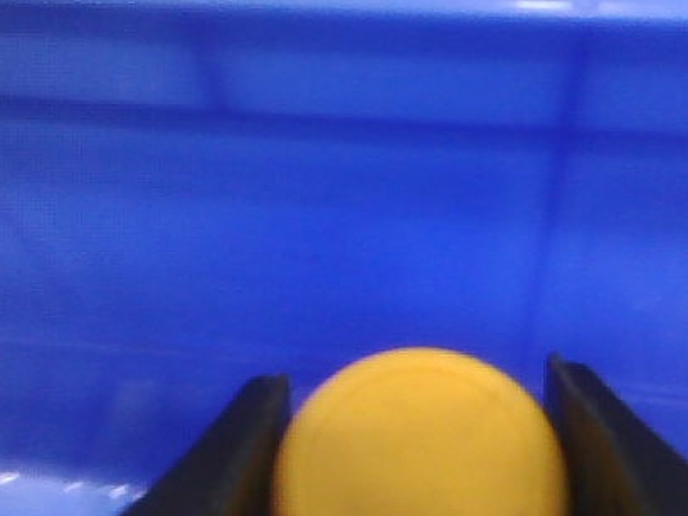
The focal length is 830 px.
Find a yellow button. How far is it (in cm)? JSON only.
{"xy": [419, 484], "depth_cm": 9.9}
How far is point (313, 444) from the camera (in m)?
0.10
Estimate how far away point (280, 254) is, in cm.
21.8
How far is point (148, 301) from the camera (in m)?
0.25
